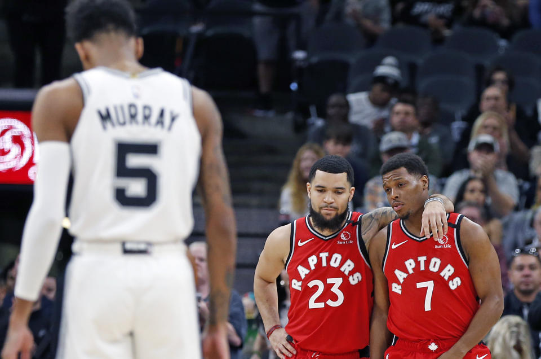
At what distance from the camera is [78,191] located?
607 cm

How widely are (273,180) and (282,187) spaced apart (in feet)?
3.82

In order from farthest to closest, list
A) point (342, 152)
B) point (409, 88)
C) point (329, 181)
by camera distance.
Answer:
point (409, 88) → point (342, 152) → point (329, 181)

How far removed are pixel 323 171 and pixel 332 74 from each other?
12.5 metres

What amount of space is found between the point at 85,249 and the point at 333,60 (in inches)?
656

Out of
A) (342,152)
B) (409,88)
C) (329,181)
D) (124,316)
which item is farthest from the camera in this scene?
(409,88)

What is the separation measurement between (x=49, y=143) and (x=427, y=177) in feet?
14.3

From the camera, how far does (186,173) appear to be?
6.29 metres

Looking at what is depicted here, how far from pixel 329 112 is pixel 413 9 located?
672cm

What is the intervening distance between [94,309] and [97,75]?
895mm

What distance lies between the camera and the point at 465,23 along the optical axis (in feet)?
82.8

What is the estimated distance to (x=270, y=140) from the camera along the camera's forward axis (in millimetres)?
21328

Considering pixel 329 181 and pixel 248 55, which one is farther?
pixel 248 55

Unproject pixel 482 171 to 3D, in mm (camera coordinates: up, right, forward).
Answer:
(77, 2153, 16937)

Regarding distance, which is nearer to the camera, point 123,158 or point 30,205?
point 123,158

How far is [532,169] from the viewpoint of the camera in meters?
18.1

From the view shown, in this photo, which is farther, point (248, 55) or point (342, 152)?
point (248, 55)

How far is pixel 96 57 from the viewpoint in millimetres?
6387

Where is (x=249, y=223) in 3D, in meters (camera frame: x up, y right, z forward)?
(-0.50, -0.24, 18.66)

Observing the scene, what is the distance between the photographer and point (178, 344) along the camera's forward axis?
6129 mm

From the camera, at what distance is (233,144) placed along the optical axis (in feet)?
68.4

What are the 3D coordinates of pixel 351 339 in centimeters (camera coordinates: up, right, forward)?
(-96, 49, 1005)

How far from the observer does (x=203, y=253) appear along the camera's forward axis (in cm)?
1335
